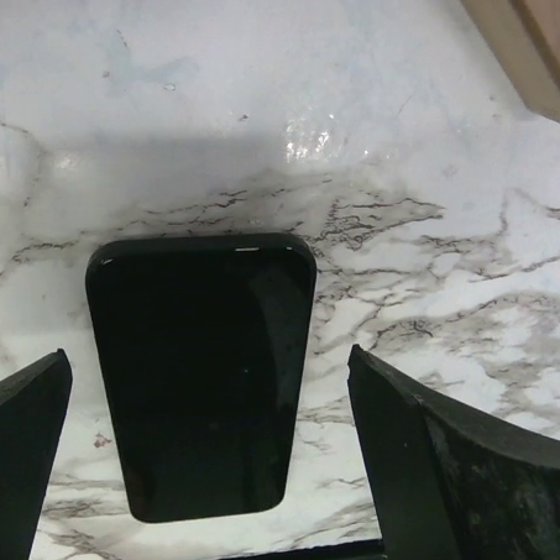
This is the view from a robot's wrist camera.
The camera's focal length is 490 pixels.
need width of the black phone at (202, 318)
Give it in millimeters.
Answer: 71
